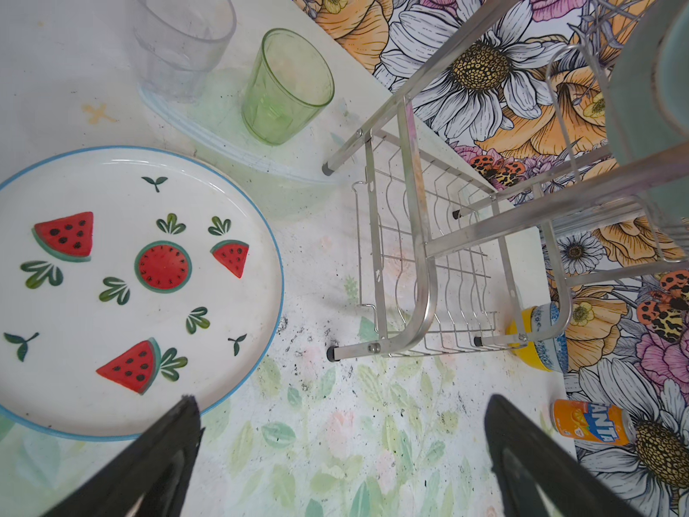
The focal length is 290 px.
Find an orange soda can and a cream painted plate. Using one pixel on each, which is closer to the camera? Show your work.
Orange soda can: pixel (583, 421), depth ≈ 55.3 cm
Cream painted plate: pixel (112, 272), depth ≈ 21.7 cm
Comparison: 21.7 < 55.3
Answer: cream painted plate
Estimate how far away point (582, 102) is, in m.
0.559
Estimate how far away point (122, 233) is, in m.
0.228
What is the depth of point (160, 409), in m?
0.208
